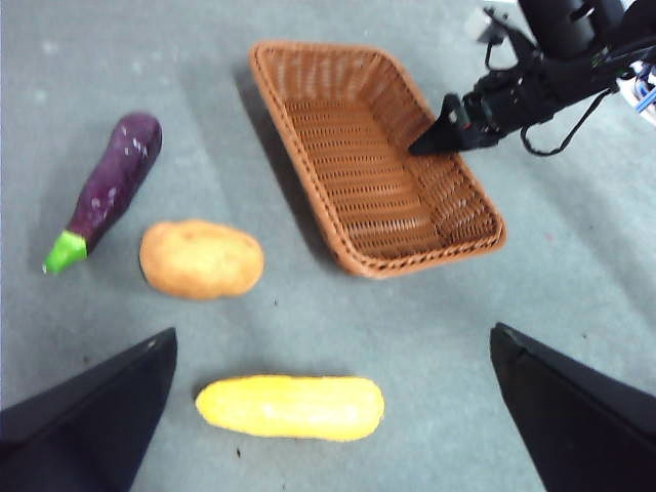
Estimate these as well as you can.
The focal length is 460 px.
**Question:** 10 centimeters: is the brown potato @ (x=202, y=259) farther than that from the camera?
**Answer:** Yes.

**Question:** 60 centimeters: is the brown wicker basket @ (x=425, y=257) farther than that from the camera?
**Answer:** No.

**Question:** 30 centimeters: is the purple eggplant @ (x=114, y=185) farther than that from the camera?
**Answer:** Yes.

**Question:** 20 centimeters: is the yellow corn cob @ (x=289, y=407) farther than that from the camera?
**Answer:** Yes.

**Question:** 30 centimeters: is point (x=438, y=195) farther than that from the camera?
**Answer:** Yes.

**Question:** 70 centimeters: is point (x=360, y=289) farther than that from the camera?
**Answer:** No.

